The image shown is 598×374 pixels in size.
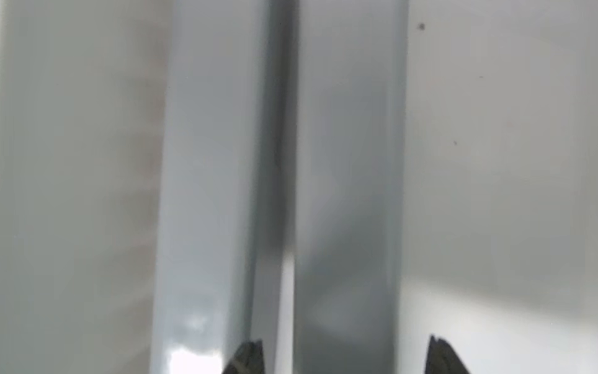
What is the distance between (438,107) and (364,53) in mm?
42

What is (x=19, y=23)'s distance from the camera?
0.287ft

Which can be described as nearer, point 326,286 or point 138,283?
point 326,286

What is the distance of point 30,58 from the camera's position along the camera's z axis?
0.296ft

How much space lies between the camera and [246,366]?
0.298 ft

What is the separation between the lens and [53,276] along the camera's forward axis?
4.05 inches

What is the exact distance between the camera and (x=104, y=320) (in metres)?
0.117

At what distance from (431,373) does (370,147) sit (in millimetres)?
48

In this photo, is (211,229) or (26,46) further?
(211,229)

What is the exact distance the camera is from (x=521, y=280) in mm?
124

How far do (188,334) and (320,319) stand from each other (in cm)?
3.5

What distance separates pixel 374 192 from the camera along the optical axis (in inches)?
3.87

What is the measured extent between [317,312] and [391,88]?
0.175ft

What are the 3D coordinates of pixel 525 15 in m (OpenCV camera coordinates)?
(0.069, -0.048, 0.115)

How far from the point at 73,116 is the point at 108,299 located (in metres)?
0.045

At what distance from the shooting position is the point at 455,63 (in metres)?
0.122

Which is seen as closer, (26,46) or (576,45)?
(26,46)

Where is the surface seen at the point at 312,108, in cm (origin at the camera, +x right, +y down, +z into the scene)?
(0.4, -1.8, 9.9)

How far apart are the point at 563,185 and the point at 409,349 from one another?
0.066 metres

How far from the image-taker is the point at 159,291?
11.6 cm

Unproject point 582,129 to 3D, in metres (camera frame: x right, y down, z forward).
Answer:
(0.084, -0.016, 0.115)
